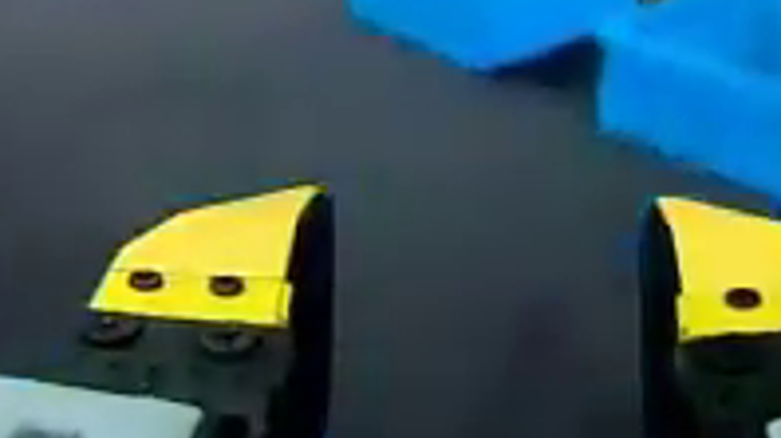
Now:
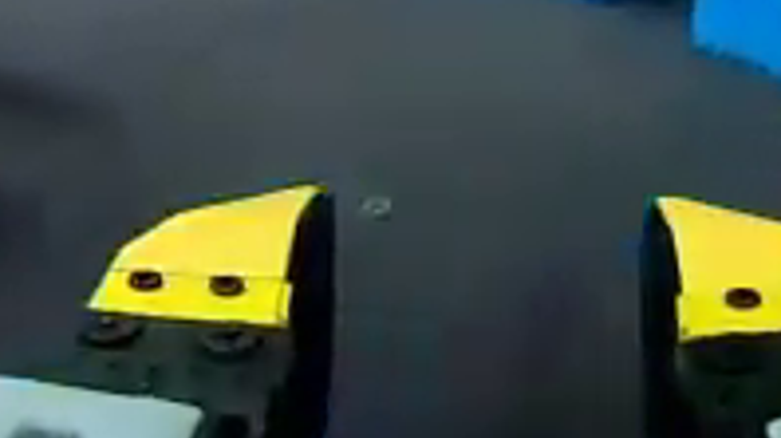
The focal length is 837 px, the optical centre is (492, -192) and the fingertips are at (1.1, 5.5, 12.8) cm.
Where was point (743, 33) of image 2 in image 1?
[651, 118]
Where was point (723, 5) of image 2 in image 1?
[630, 88]
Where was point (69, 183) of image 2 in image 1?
out of view
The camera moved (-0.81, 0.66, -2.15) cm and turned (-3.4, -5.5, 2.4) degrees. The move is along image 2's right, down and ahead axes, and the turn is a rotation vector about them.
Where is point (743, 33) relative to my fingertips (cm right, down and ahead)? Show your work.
Match in image 1: (651, 118)
Lens distortion: too large to triangulate
Depth: about 36.4 cm
Right of the camera: about 11.5 cm
Down from the camera: about 10.4 cm
From the fingertips = (right, down, depth) - fingertips = (11.5, 10.4, 36.4) - (1.1, 5.5, 12.8) = (10.4, 4.9, 23.6) cm
Between the fingers? no
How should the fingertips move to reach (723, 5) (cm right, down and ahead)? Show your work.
Match in image 1: (630, 88)
Lens distortion: too large to triangulate
Depth: about 37.2 cm
Right of the camera: about 10.7 cm
Down from the camera: about 9.2 cm
From the fingertips = (right, down, depth) - fingertips = (10.7, 9.2, 37.2) - (1.1, 5.5, 12.8) = (9.6, 3.7, 24.4) cm
Between the fingers? no
